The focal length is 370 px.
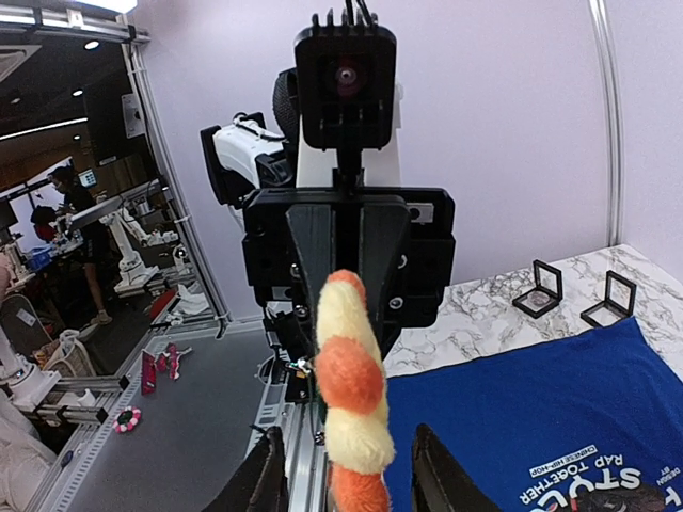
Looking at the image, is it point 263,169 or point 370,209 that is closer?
point 370,209

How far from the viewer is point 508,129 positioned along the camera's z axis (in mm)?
687

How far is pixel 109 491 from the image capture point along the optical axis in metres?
0.442

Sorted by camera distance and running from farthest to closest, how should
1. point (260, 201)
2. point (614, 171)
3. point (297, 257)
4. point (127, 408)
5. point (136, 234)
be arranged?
point (136, 234)
point (614, 171)
point (127, 408)
point (260, 201)
point (297, 257)

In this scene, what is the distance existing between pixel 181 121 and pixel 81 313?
3.498 metres

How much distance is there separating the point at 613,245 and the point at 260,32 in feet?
3.179

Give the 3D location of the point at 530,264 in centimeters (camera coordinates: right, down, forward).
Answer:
(45.9, 2.2, 81.0)

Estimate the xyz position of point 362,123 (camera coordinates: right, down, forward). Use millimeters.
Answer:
(7, -49, 130)

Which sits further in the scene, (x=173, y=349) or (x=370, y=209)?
(x=173, y=349)

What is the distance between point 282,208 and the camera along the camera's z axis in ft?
0.506

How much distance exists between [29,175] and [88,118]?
381.2 cm

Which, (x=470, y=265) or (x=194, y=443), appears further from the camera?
(x=470, y=265)

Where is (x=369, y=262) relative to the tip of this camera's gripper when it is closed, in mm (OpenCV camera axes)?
(8, -50, 34)

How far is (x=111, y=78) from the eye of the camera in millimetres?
698

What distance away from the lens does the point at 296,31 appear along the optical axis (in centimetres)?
62.7

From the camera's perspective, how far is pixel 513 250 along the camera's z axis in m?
0.798

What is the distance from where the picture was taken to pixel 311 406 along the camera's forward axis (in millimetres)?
570

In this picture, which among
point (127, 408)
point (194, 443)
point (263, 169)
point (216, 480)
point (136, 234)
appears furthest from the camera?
point (136, 234)

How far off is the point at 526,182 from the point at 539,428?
535mm

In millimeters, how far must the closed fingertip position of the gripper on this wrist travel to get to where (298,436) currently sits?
490

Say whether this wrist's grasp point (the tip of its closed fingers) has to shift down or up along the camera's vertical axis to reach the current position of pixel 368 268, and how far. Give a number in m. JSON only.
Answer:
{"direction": "up", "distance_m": 0.048}

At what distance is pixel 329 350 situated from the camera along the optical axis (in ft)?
0.217

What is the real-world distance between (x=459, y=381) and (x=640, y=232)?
1.950ft

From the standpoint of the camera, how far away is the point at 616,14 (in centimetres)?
50.6

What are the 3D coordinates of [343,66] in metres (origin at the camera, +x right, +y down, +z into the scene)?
(0.000, -0.064, 0.114)

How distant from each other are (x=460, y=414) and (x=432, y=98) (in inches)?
22.73

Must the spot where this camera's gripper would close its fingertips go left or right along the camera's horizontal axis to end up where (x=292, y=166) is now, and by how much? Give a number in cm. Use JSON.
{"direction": "left", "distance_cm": 4.1}
